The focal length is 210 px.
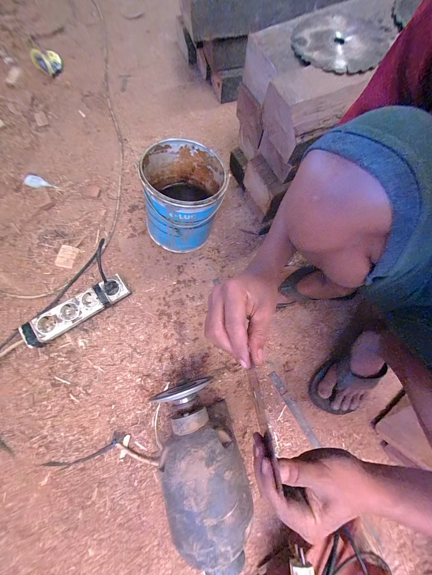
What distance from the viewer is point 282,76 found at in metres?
0.385

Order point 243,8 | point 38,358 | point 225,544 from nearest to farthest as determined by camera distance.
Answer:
1. point 225,544
2. point 38,358
3. point 243,8

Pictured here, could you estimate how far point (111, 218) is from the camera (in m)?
0.653

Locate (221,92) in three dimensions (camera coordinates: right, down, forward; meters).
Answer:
(0.022, -0.737, 0.809)

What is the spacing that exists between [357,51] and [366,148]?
17.96 inches

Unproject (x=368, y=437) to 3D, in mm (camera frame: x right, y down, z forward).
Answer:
(367, 363, 517)

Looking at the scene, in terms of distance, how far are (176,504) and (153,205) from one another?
20.32 inches

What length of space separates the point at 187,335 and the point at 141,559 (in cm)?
45.4

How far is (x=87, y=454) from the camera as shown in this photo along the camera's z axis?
0.479 metres

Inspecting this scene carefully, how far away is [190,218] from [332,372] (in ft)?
1.650

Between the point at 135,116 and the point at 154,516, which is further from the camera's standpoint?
the point at 135,116

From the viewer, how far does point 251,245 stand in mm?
645

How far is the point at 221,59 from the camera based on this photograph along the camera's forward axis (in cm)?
71.5

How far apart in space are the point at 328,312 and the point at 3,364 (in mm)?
860

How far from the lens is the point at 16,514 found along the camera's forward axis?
0.460m

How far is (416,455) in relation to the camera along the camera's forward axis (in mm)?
426

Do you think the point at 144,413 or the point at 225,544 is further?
the point at 144,413

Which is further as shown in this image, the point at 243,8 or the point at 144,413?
the point at 243,8

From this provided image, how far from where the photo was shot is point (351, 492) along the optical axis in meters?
0.227

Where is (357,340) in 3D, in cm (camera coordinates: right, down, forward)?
(34.7, 13.0, 52.4)

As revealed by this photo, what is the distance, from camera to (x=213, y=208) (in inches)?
18.68

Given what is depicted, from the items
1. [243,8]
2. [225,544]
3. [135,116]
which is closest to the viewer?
[225,544]

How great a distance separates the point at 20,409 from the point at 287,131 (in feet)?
2.735
